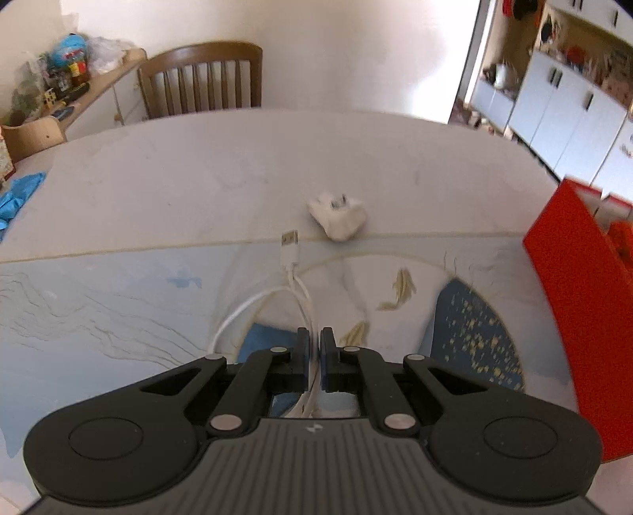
The distance between the camera and the point at 102,247 comes out to 26.5 centimeters.
Measured from the camera, the point at 354,269 is 26.7 centimeters away.
Depth-wise, the point at 535,99 exceeds the point at 561,256 by 133.5 centimeters.
The camera depth at the point at 325,136 is 40.6 centimeters.
Between the point at 393,401 and the point at 517,357, the one that lies farther from the camera is the point at 517,357.
